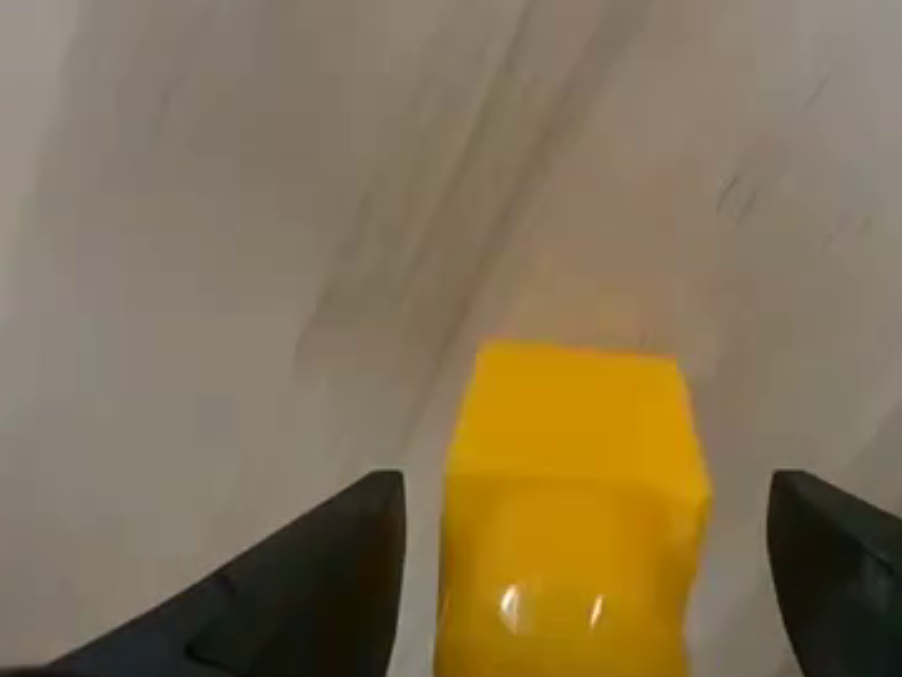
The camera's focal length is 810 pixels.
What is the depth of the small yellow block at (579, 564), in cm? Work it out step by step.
True size ≈ 2.9 cm
Edge pixels: (440, 550), (694, 576)
Size in pixels = √((694 − 440)² + (576 − 550)²) = 255 px
Distance = focal length × true size ÷ size in pixels = 810 × 2.9 ÷ 255 = 9.2 cm
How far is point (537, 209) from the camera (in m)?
0.118
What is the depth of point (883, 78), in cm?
10.8
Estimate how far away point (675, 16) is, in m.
0.107
